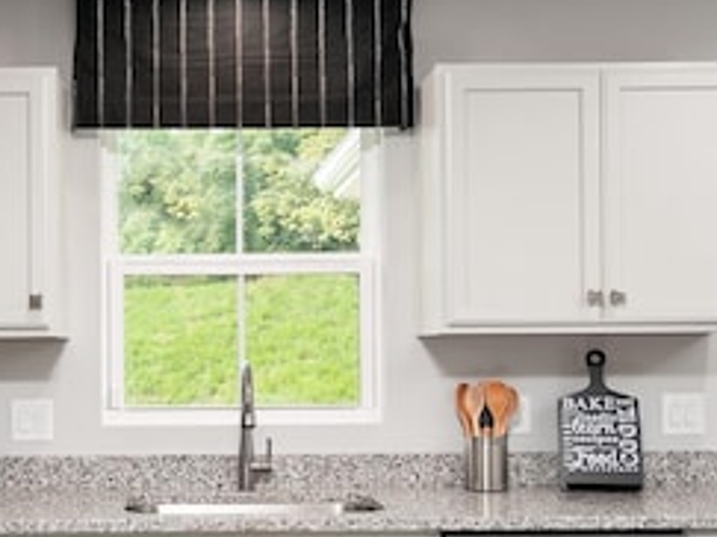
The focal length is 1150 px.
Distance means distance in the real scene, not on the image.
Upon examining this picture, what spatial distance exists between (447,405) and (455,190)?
0.69 meters

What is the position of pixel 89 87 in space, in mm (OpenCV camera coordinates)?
(-802, -542, 3383)

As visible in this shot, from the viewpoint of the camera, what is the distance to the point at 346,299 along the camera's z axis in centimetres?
360

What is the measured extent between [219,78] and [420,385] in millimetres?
1104

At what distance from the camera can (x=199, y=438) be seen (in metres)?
3.43

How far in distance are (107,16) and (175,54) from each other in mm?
232

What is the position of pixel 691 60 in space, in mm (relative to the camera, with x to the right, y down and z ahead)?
(983, -619, 3677)

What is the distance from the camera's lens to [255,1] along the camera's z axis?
347 cm

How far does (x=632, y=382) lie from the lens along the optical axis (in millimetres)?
3627

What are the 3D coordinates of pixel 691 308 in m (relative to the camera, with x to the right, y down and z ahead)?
(0.91, 0.12, 3.34)

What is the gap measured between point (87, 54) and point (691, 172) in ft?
5.76

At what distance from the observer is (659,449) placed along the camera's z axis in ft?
11.8

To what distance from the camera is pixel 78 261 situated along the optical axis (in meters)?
3.41

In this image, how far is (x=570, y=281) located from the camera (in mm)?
3304

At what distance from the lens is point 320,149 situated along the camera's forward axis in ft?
12.0

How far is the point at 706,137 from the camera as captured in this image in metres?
3.36

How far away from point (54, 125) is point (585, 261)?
1520 mm

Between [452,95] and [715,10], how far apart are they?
0.97 meters
